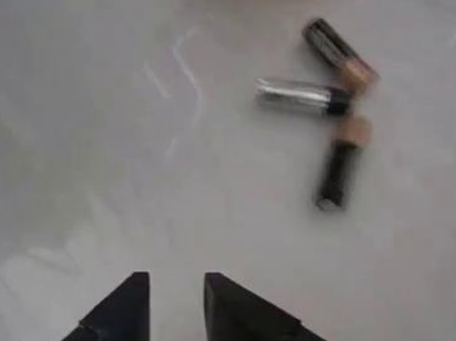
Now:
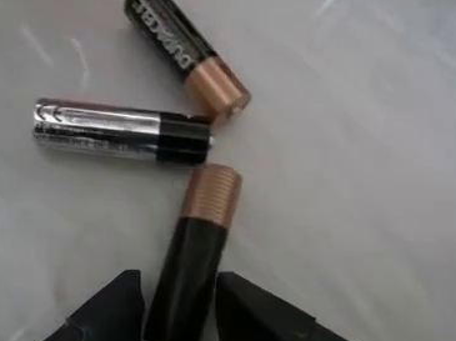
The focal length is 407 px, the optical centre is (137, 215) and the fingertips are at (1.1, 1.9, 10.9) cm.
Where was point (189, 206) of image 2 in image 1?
[337, 135]
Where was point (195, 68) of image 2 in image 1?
[344, 63]
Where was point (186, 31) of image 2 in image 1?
[339, 45]
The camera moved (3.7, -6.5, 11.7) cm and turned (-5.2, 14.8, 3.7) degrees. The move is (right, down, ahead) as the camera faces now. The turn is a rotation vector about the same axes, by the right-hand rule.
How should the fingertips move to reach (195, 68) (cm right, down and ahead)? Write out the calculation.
Match in image 1: (344, 63)
Lens distortion: small
Corrected for the turn = (344, 63) rotated by (5.2, -14.8, -3.7) degrees = (219, 26)
Disparity in y = 26 − 68 = -42 px
Pixels from centre = 26 − 215 = -189 px
Depth = (focal length × move down − pixels from centre × move ahead) ÷ disparity = (407 × (-6.5) − (-189) × 11.7) ÷ (-42) = (-2645.5 − (-2211.3)) ÷ (-42) = -434.2 ÷ (-42) = 10.3 cm
Right of the camera = (x − centre x) × depth ÷ focal length = (195 − 137) × 10.3 ÷ 407 = 1.5 cm
Down from the camera = (y − centre y) × depth ÷ focal length = (68 − 215) × 10.3 ÷ 407 = -3.7 cm
From the fingertips = (right, down, depth) − fingertips = (1.5, -3.7, 10.3) − (1.1, 1.9, 10.9) = (0.4, -5.6, -0.6) cm
Between the fingers? no
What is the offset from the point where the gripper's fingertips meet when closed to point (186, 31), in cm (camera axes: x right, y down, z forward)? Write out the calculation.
Match in image 1: (339, 45)
Lens distortion: too large to triangulate
Depth ≈ 10.7 cm
Right of the camera = (x − centre x) × depth ÷ focal length = (186 − 137) × 10.7 ÷ 407 = 1.3 cm
Down from the camera = (y − centre y) × depth ÷ focal length = (31 − 215) × 10.7 ÷ 407 = -4.8 cm
From the fingertips = (right, down, depth) − fingertips = (1.3, -4.8, 10.7) − (1.1, 1.9, 10.9) = (0.2, -6.7, -0.2) cm
Between the fingers? no
